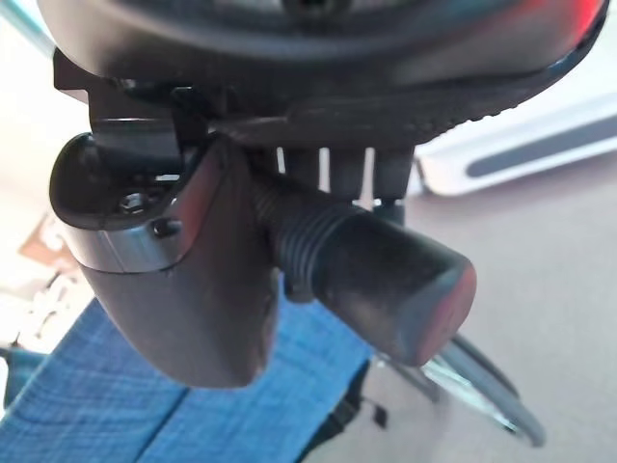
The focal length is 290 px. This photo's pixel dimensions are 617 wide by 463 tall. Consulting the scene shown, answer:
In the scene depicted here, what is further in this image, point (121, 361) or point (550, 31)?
point (121, 361)

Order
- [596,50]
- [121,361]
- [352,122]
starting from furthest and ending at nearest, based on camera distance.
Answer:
[596,50], [121,361], [352,122]

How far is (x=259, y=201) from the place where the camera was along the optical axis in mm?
92

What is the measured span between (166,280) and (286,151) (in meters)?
0.066

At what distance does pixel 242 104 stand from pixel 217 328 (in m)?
0.054

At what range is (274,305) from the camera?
0.095m

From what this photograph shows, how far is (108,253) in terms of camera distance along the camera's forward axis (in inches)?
2.17

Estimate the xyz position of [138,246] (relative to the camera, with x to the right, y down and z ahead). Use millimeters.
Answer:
(-32, 1, 55)

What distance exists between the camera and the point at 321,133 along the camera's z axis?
70 millimetres

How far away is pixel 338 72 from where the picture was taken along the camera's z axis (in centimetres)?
4.8

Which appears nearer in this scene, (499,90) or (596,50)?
(499,90)

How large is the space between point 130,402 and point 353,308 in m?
0.152

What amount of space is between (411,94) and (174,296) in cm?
6.4

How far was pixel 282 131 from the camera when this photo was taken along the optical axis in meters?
0.068

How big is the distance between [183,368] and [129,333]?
0.018 m

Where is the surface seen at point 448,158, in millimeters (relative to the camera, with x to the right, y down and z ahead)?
(277, -162, 571)

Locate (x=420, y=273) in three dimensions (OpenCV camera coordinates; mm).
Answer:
(26, 7, 65)

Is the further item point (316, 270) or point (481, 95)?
point (316, 270)

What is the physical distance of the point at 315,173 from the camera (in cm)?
11.7

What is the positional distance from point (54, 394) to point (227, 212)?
0.460ft

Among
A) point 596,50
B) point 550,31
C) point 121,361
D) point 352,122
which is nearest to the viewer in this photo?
point 550,31

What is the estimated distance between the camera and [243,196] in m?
0.075

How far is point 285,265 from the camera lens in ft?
0.277
